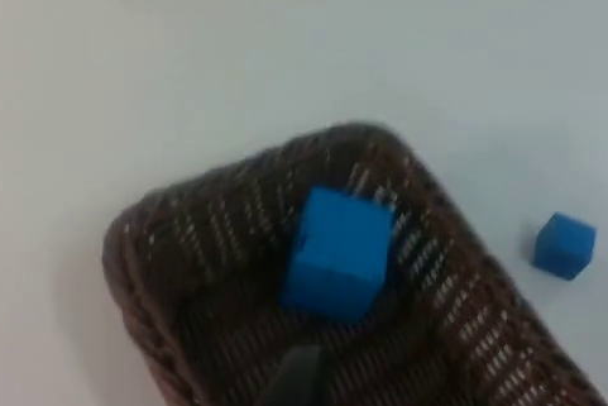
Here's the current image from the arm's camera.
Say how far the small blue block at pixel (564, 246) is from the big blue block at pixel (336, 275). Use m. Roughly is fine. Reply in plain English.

A straight line from the small blue block at pixel (564, 246) to the big blue block at pixel (336, 275) would be 0.17m long.

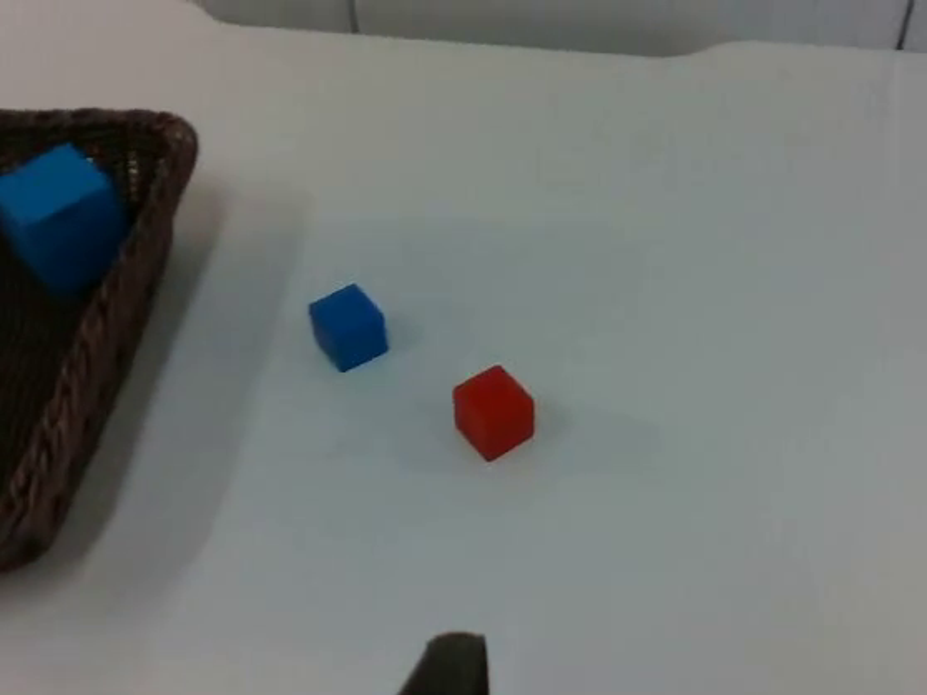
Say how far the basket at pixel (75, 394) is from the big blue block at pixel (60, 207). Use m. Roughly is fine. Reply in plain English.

A straight line from the basket at pixel (75, 394) to the big blue block at pixel (60, 207) would be 0.14m long.

